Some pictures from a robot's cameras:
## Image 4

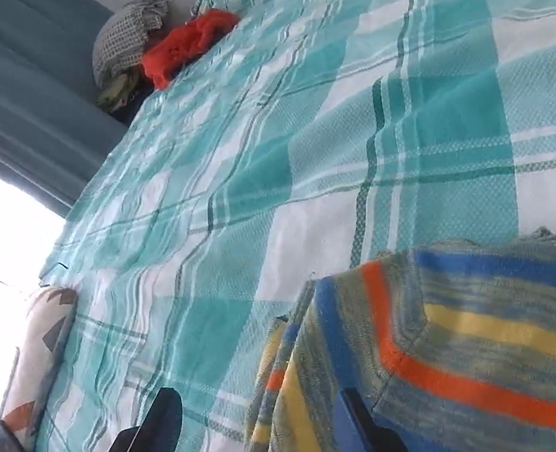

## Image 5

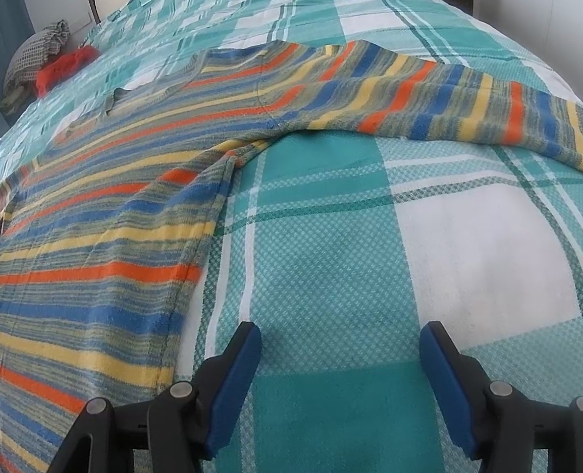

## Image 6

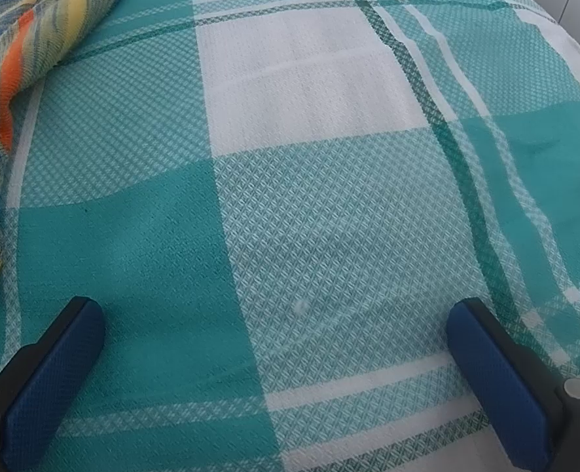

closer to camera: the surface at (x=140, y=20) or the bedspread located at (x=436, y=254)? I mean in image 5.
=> The bedspread located at (x=436, y=254).
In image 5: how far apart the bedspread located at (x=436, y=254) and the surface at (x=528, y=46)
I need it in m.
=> 1.529 metres.
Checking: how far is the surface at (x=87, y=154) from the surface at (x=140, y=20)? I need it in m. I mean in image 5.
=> 1.369 metres.
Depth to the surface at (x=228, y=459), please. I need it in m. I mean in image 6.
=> 0.079 metres.
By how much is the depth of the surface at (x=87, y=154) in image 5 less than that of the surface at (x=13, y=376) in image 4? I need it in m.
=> 0.147 metres.
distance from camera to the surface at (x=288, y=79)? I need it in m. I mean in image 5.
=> 0.257 metres.
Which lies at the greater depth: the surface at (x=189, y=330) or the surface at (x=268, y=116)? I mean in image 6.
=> The surface at (x=268, y=116).
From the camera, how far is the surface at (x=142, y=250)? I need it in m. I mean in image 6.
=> 0.106 metres.
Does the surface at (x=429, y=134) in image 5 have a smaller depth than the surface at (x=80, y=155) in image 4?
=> Yep.
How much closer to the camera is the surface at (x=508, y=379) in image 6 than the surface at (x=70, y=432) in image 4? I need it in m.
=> 0.244 metres.
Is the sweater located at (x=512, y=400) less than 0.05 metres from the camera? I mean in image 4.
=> Nope.
